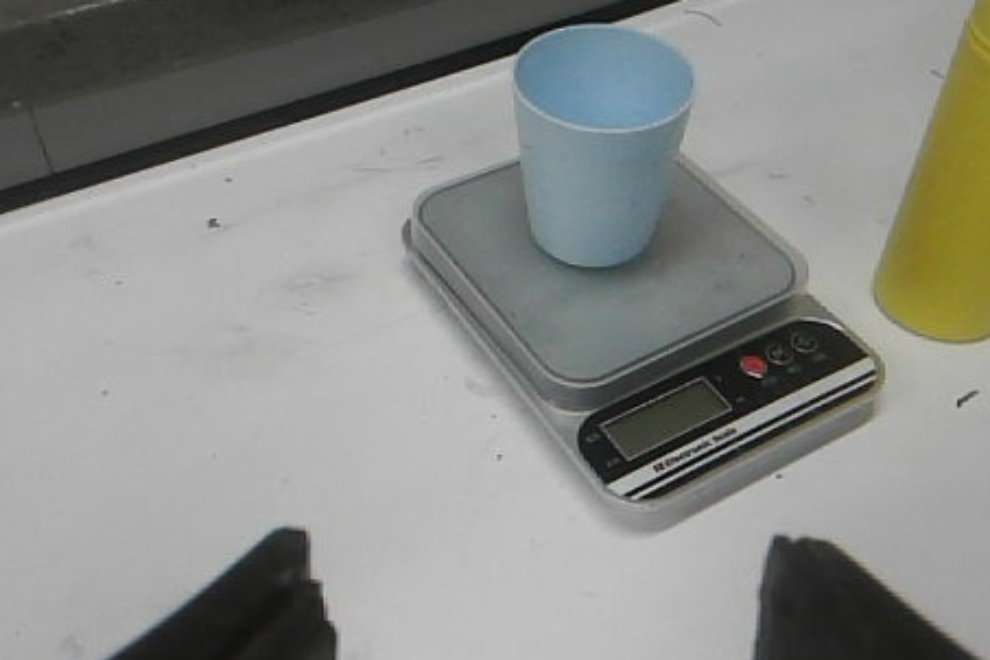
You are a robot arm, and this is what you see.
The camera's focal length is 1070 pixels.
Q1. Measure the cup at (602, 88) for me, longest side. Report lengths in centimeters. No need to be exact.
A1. 10

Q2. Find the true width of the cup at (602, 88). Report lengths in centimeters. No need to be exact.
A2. 6

